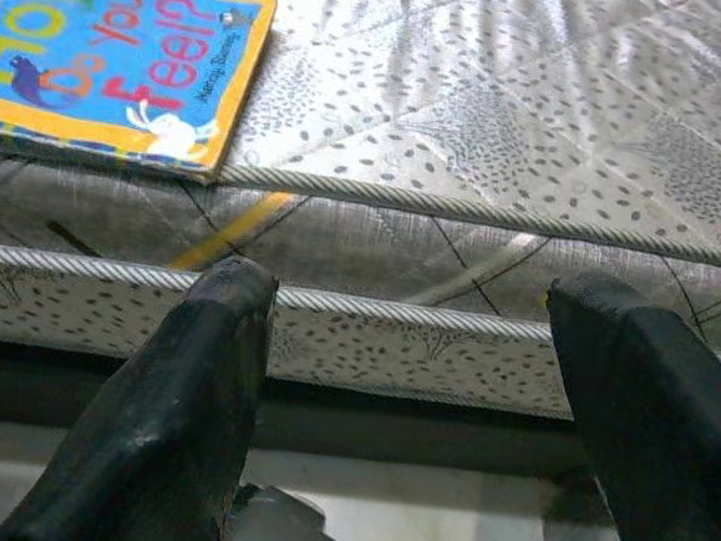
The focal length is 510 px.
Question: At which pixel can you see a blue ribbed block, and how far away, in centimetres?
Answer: Blue ribbed block not visible.

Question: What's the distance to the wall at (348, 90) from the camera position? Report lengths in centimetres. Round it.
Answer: Not in view.

Question: is the camera less than 60 centimeters away from the book at (112, 55)
Yes or no?
Answer: Yes.

Question: The spot at pixel (414, 354) closer than 30 centimeters to the lens? Yes or no?
Answer: No.

Question: Tell me the distance from the viewpoint to the spot at pixel (410, 248). Report lengths in centimetres. Round it.
Answer: 30 centimeters.

